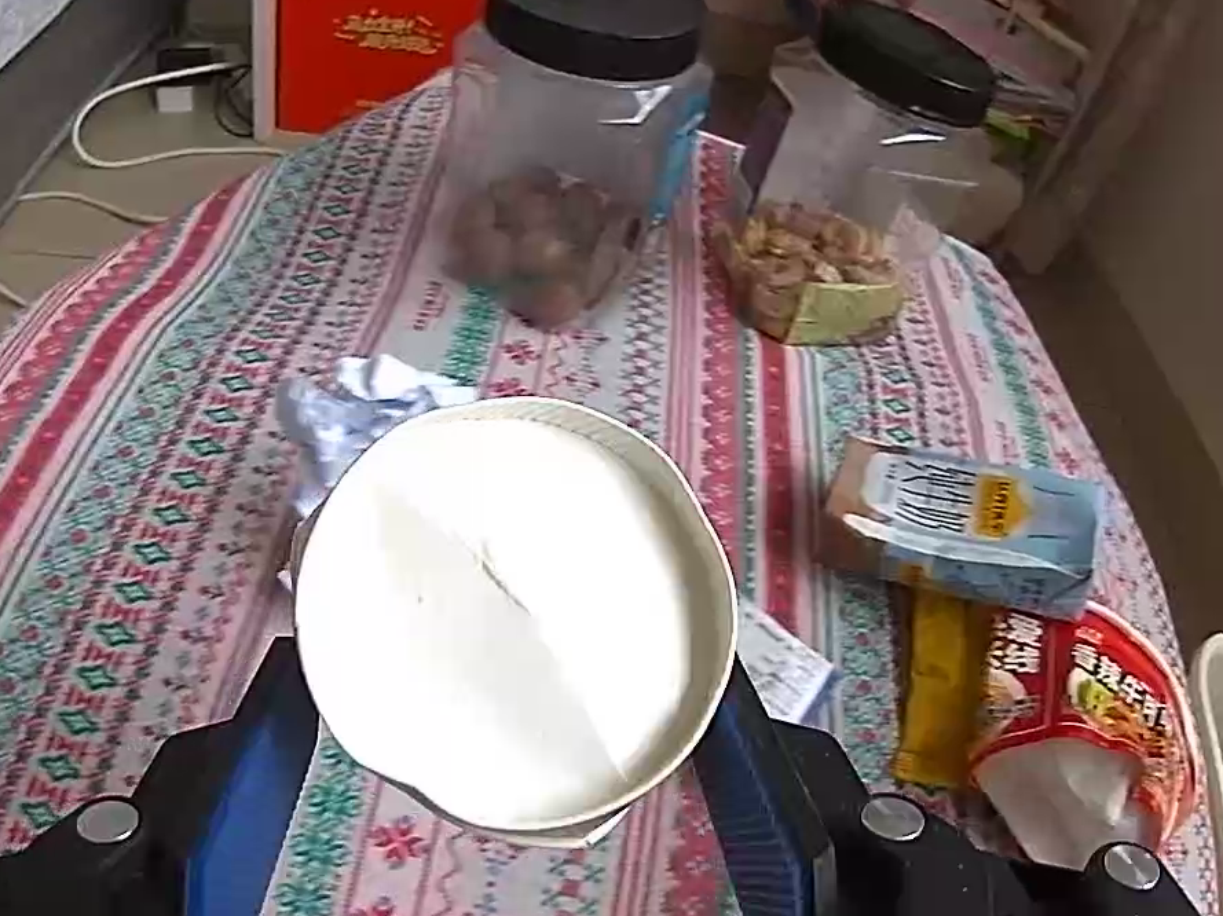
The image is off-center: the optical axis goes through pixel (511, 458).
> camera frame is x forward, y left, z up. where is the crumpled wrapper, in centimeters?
24.8, 4.4, 1.0
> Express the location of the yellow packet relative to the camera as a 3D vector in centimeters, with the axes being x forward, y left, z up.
29.2, -17.2, -9.8
